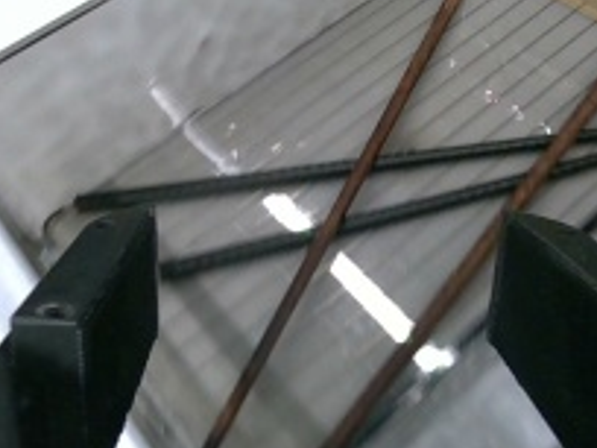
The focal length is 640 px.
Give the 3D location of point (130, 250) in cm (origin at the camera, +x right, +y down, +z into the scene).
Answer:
(-2.4, 0.4, 8.9)

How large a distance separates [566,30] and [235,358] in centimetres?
19.6

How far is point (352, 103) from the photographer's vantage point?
0.265 m

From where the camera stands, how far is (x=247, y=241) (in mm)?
234

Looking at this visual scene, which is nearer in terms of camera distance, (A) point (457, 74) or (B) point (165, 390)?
(B) point (165, 390)

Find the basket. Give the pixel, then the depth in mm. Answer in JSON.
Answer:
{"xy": [24, 92], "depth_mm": 203}

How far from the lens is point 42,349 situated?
69 millimetres

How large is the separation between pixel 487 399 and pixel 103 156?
16.4 cm

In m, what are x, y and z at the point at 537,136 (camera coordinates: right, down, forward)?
(0.090, -0.033, 0.245)

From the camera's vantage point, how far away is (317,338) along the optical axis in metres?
0.215

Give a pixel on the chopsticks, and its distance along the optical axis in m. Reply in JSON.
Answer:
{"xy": [346, 197], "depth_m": 0.237}

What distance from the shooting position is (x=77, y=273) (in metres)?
0.080

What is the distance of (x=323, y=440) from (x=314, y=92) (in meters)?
0.142

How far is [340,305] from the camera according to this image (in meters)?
0.220

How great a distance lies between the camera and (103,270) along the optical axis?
0.081 metres

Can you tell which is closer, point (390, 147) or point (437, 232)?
point (437, 232)

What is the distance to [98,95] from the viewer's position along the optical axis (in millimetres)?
226

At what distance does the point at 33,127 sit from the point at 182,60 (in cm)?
6.2
